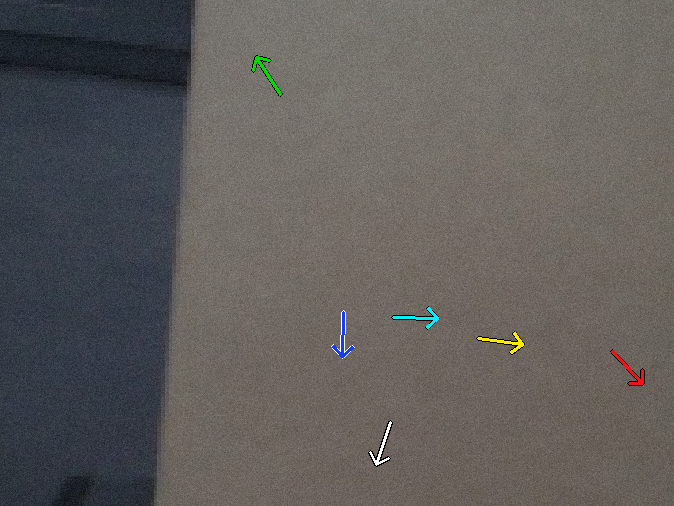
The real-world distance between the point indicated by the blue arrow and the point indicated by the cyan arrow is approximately 0.9 centimetres.
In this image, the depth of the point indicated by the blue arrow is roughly 8.4 centimetres.
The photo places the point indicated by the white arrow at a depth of 8.3 centimetres.
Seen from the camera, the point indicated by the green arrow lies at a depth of 8.9 centimetres.
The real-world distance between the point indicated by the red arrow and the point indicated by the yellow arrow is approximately 1.1 centimetres.
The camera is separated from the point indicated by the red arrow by 8.3 centimetres.
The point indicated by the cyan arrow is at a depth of 8.4 centimetres.
